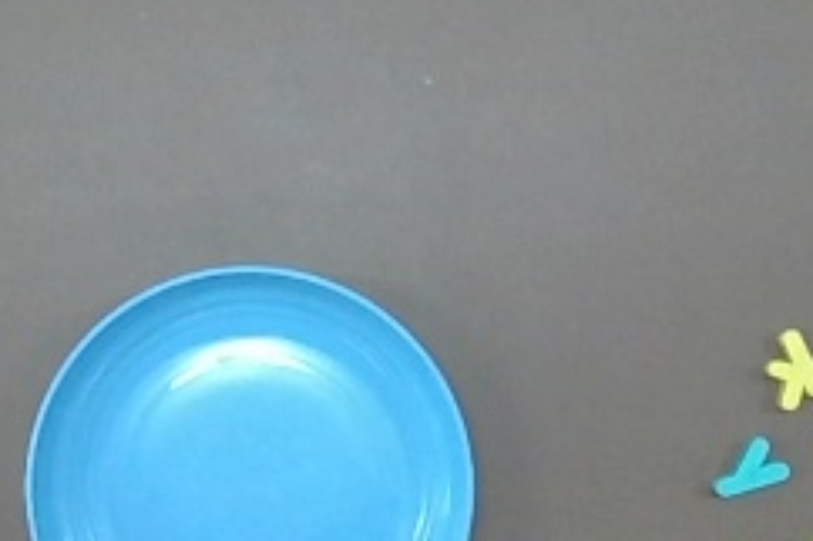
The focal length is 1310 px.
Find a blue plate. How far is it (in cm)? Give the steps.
Location: (246, 462)
Opposite edges: (28, 488), (472, 488)
Apparent size = 472 - 28 = 444 px
Physical size ~ 19.6 cm
Depth = focal length * physical size / apparent size = 1310 * 19.6 / 444 = 57.8 cm
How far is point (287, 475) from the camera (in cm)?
59.3
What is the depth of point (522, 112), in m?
0.594
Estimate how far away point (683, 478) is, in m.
0.601
